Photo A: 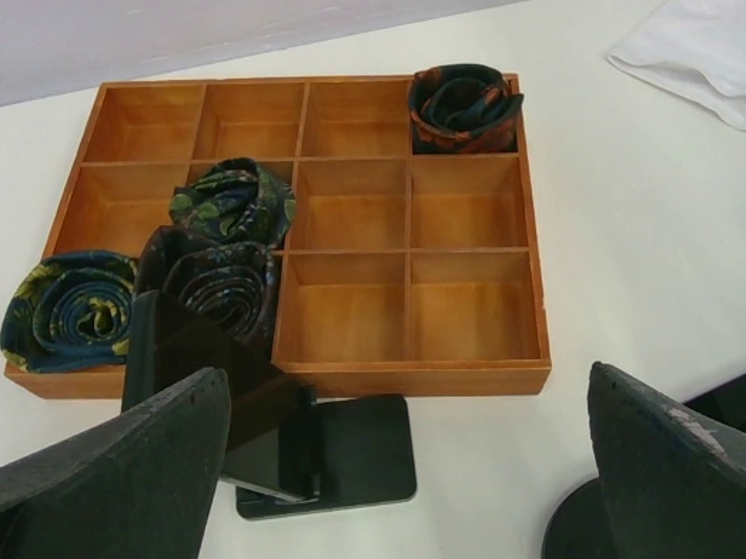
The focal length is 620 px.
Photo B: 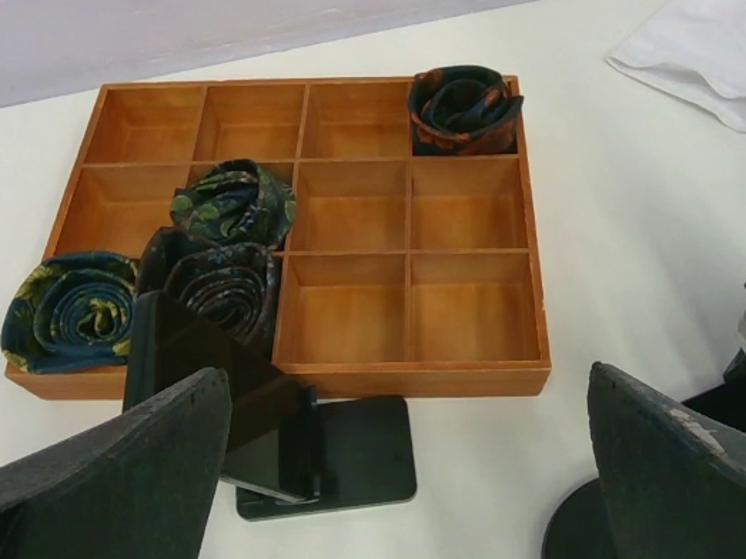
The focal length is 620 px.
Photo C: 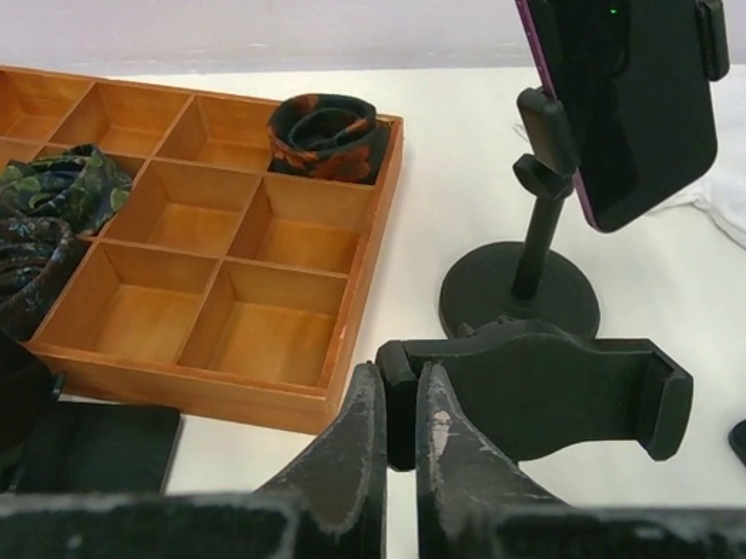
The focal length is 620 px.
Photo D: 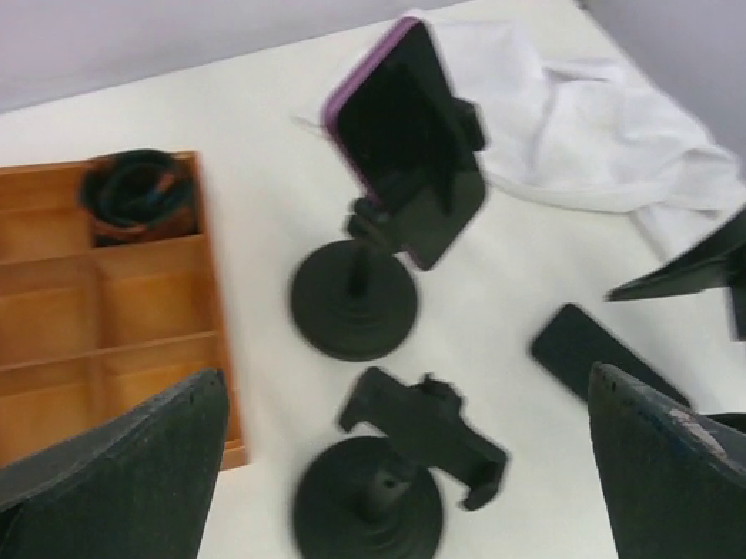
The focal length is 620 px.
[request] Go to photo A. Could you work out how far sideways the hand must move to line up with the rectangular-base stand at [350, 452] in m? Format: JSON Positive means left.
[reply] {"left_m": 0.039}
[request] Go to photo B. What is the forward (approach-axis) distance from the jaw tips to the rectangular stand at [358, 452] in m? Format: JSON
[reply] {"value_m": 0.099}
